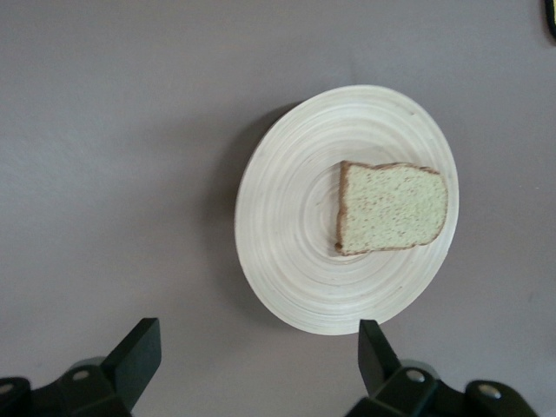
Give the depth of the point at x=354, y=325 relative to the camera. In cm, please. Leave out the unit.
44.1
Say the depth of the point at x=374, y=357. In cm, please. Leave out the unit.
12.2
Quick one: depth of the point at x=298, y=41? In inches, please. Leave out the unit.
15.3
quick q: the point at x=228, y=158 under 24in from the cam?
Yep.
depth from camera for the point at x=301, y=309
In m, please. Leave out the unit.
0.414
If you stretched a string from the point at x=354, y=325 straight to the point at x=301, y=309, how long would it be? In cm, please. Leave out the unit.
8.2
